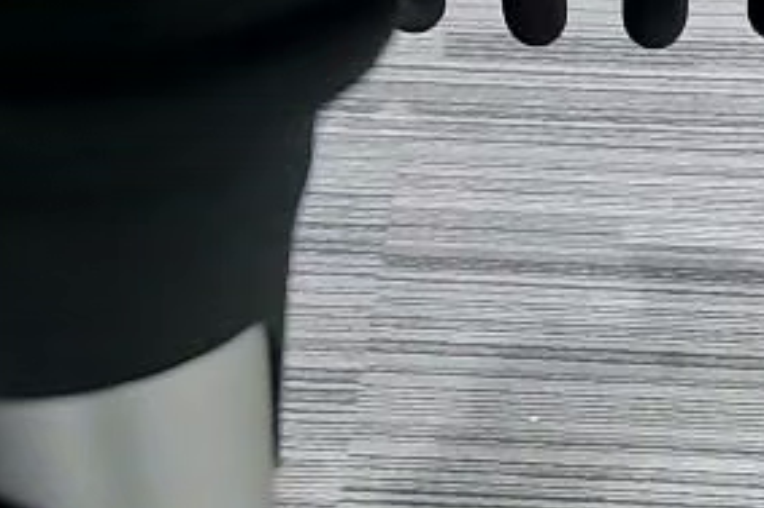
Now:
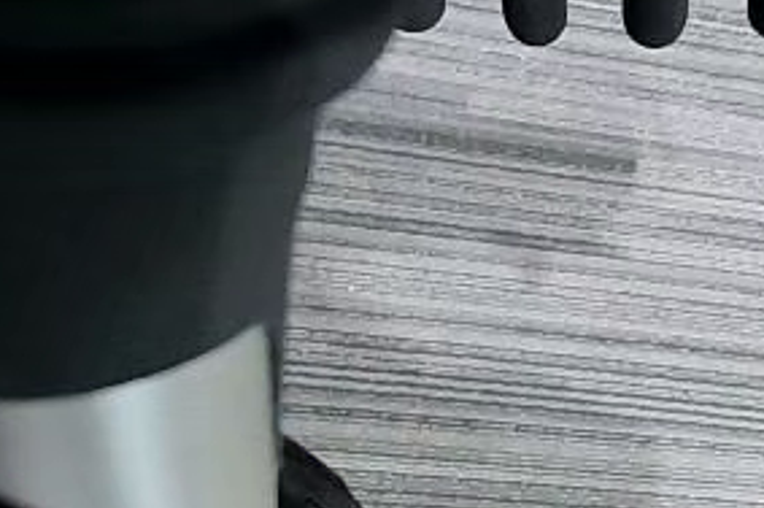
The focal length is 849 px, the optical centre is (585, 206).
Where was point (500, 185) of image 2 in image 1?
[660, 307]
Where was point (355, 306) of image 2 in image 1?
[537, 436]
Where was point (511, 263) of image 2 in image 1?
[680, 383]
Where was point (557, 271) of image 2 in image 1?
[726, 388]
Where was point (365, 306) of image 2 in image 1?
[546, 435]
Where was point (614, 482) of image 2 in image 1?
out of view
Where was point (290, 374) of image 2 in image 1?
out of view
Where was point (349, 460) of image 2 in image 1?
out of view
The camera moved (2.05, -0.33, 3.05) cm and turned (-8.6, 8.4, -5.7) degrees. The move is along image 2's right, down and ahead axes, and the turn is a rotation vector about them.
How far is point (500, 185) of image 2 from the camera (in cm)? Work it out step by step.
In image 1: (660, 307)
Lens distortion: small
Corrected for the turn = (660, 307) rotated by (8.6, -8.4, 5.7) degrees = (531, 180)
Disparity in x = 531 - 500 = 31 px
Pixels from centre = 531 - 585 = -54 px
Depth = (focal length × move right - pixels from centre × move ahead) / disparity = (849 × 2.05 - (-54) × 3.05) / 31 = (1740.45 - (-164.7)) / 31 = 1905.15 / 31 = 61.5 cm
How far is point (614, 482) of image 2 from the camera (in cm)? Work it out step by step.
In image 1: out of view, so can't triangulate
Depth ≈ 58.3 cm
